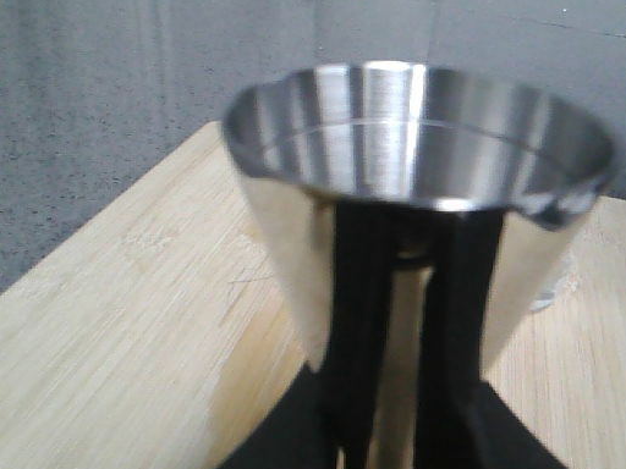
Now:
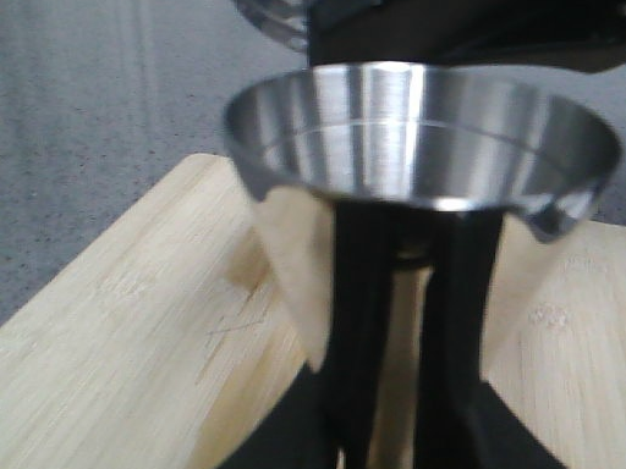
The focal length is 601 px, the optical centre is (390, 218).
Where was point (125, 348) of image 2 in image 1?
[150, 293]
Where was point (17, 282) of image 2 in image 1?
[43, 234]
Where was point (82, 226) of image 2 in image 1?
[105, 186]
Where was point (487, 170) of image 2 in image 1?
moved
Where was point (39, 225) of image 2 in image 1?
[64, 183]
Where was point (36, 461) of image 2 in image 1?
[65, 390]
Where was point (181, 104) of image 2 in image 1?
[200, 77]
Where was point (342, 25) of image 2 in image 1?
moved
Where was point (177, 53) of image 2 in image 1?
[196, 29]
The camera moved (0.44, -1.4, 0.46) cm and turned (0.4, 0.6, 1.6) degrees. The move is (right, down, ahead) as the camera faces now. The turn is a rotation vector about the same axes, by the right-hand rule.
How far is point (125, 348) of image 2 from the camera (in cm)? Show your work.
Same point in image 1: (150, 293)
Lens distortion: small
With the camera's turn undone = (150, 293) rotated by (-0.4, -0.6, -1.6) degrees = (145, 304)
Parallax in y = 304 - 348 = -44 px
Pixels from centre = 304 - 218 = 86 px
Depth = (focal length · move down - pixels from centre · move ahead) / parallax = (601 · (-1.4) - 86 · 0.46) / (-44) = (-841.4 - 39.56) / (-44) = -880.96 / (-44) = 20.0 cm
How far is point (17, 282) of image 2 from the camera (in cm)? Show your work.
Same point in image 1: (43, 234)
Lens distortion: small
With the camera's turn undone = (43, 234) rotated by (-0.4, -0.6, -1.6) degrees = (35, 248)
Parallax in y = 248 - 282 = -34 px
Pixels from centre = 248 - 218 = 30 px
Depth = (focal length · move down - pixels from centre · move ahead) / parallax = (601 · (-1.4) - 30 · 0.46) / (-34) = (-841.4 - 13.8) / (-34) = -855.2 / (-34) = 25.2 cm
